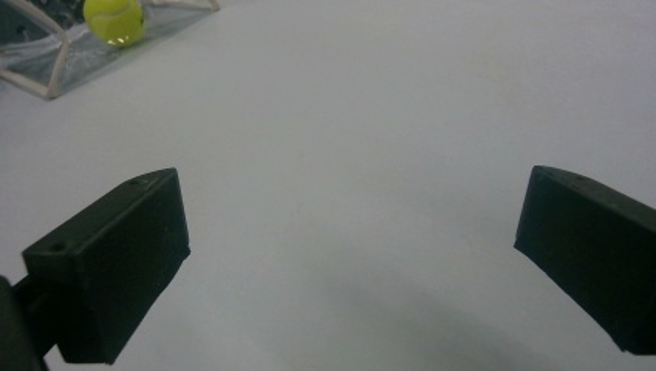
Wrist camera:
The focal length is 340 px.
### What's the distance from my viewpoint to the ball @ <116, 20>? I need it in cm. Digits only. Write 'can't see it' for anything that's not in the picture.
40.5

